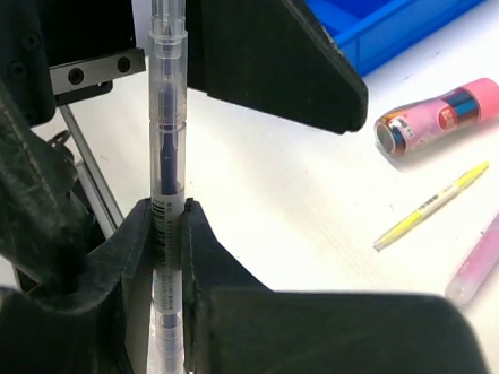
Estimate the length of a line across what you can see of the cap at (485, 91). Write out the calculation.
Real size: about 4.1 cm
Edge pixels: (478, 79), (498, 115)
Size in pixels = sqrt((498 - 478)^2 + (115 - 79)^2) = 41 px
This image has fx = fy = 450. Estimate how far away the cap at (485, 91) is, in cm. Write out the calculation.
Depth = focal length * real size / size in pixels = 450 * 4.1 / 41 = 45.0 cm
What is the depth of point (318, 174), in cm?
48.2
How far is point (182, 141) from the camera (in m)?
0.120
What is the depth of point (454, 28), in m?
0.560
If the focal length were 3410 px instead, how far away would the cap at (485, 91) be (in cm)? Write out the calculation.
Depth = focal length * real size / size in pixels = 3410 * 4.1 / 41 = 341.0 cm
